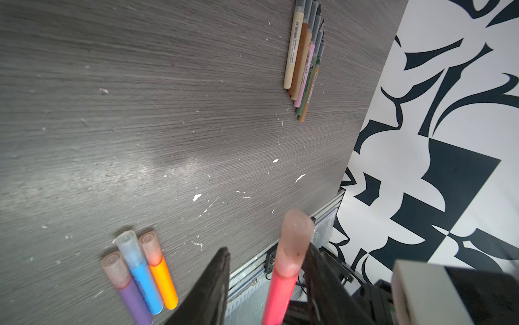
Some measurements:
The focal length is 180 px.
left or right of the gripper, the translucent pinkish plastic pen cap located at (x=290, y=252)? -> right
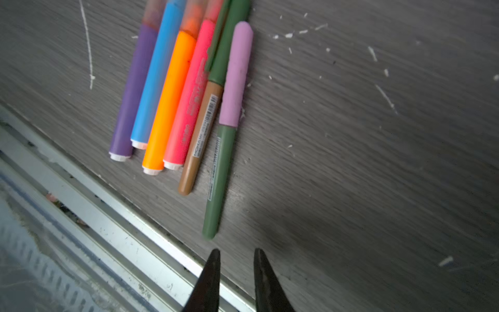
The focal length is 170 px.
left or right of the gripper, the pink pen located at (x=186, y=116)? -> left
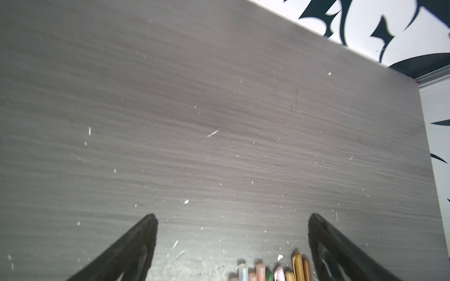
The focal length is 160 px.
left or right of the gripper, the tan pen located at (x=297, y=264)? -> right
